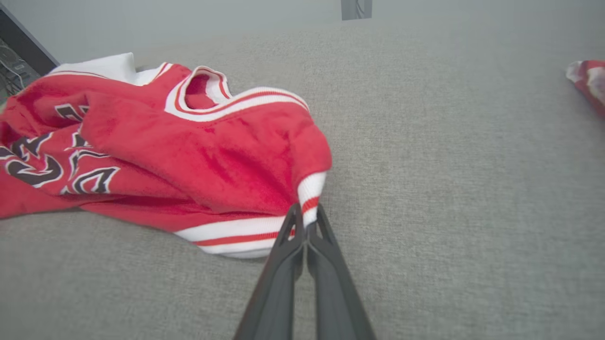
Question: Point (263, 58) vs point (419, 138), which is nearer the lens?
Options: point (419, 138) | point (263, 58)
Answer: point (419, 138)

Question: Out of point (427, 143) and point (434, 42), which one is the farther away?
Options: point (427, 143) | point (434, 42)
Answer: point (434, 42)

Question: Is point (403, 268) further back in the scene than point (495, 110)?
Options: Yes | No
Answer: No

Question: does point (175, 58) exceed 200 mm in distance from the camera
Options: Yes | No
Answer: Yes

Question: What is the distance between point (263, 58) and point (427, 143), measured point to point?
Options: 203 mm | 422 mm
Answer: 203 mm

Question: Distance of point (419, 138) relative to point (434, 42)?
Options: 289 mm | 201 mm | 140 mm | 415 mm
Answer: 140 mm

